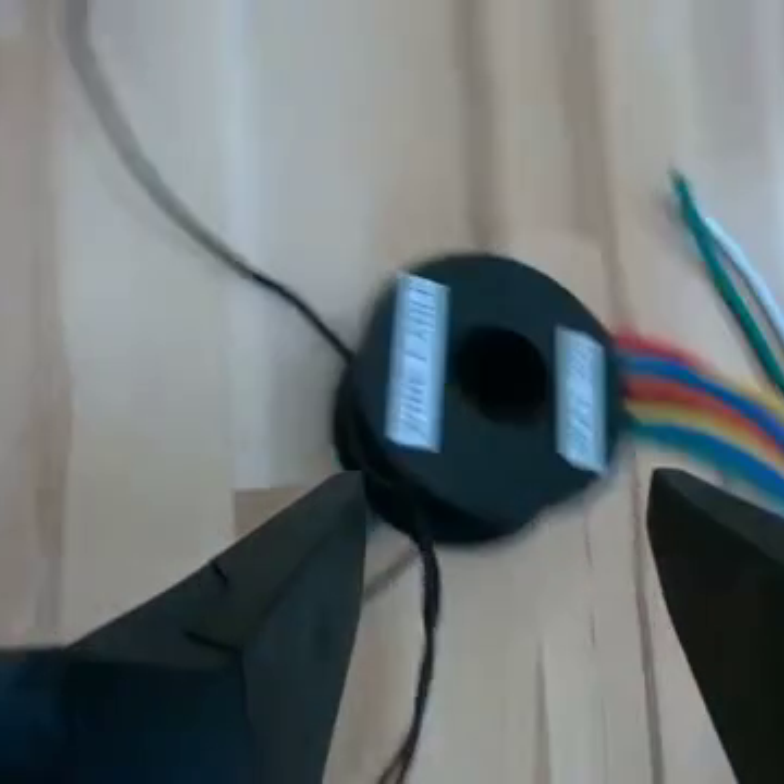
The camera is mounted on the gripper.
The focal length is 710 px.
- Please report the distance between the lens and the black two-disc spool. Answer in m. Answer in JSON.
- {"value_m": 0.174}
